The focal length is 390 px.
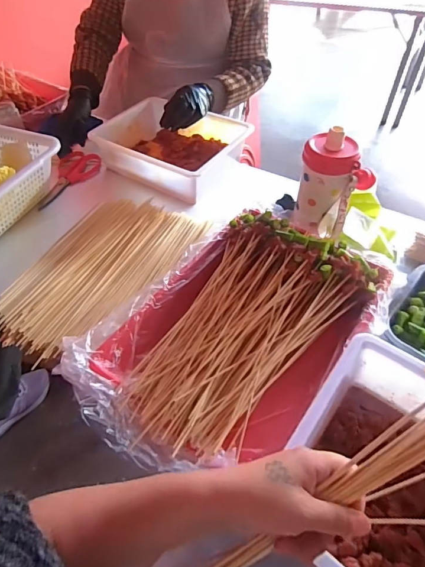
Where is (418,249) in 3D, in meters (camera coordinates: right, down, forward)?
(0.355, -0.069, 0.716)

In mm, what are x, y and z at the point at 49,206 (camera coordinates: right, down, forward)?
(-368, -178, 815)

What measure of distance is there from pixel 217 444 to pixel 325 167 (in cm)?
41.7

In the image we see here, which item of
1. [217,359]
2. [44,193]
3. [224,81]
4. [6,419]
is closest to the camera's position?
[217,359]

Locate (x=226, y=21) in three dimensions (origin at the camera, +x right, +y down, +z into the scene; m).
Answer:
(0.035, -0.676, 0.911)

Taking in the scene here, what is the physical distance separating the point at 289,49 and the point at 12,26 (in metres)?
1.69

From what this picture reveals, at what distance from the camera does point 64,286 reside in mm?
651

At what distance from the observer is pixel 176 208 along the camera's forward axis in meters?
0.80

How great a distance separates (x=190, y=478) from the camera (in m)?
0.34

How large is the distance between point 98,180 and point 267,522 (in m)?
0.76

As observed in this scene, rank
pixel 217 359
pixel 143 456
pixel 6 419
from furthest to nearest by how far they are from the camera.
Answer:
pixel 6 419 > pixel 217 359 > pixel 143 456

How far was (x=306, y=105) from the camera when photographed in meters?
2.30

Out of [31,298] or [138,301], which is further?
[31,298]

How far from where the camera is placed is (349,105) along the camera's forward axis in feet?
7.23

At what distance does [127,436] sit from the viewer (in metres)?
0.48

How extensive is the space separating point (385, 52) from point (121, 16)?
166.9cm

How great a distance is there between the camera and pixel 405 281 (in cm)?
63.0

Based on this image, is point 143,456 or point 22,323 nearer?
point 143,456

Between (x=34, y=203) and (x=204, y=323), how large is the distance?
0.49m

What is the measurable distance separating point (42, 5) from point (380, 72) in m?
1.91

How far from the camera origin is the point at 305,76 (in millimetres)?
2282

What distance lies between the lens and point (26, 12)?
1.87 meters
